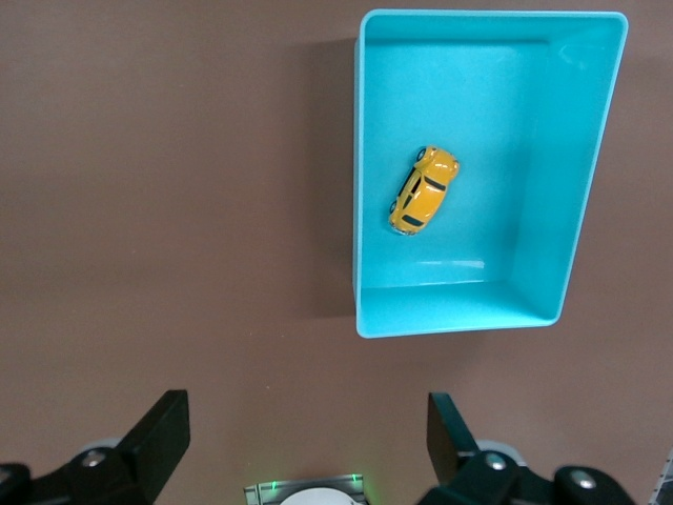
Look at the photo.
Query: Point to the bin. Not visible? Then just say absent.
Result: (504, 136)
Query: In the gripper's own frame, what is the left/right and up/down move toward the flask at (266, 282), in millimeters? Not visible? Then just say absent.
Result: absent
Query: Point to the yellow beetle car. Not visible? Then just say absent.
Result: (425, 190)
